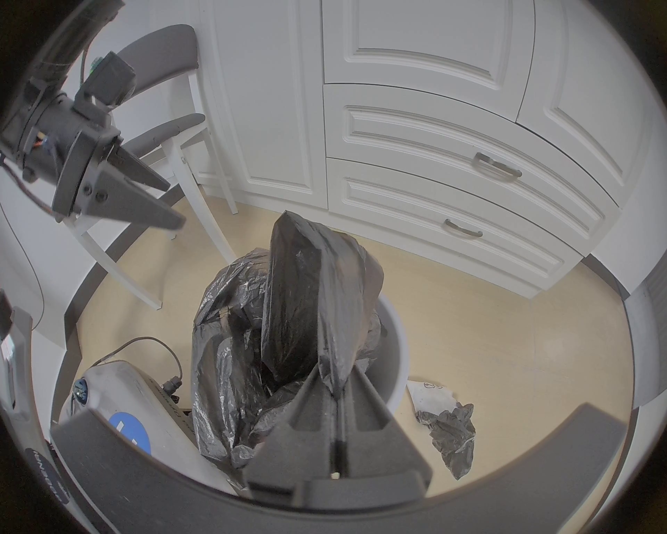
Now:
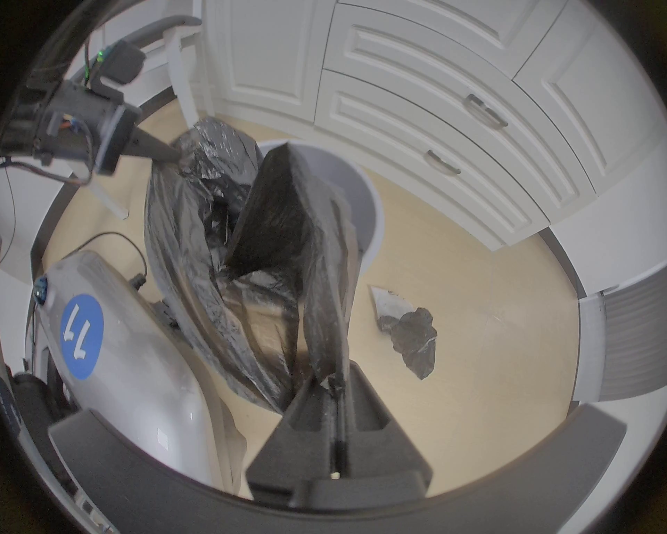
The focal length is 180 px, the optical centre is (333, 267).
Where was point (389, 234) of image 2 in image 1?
[419, 315]
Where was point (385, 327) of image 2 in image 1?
[423, 422]
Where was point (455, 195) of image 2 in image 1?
[481, 257]
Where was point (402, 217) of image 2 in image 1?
[430, 292]
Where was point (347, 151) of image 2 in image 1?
[364, 232]
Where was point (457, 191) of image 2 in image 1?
[482, 252]
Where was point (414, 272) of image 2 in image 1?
[451, 351]
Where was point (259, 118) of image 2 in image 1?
[276, 207]
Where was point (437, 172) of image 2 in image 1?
[458, 239]
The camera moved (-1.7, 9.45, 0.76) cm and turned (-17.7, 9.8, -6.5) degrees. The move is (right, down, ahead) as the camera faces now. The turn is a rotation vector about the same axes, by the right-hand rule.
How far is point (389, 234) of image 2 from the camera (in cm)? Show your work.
Same point in image 1: (419, 315)
Lens distortion: too large to triangulate
Estimated depth ≈ 48.9 cm
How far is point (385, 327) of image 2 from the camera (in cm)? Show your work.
Same point in image 1: (423, 422)
Lens distortion: too large to triangulate
Estimated depth ≈ 35.9 cm
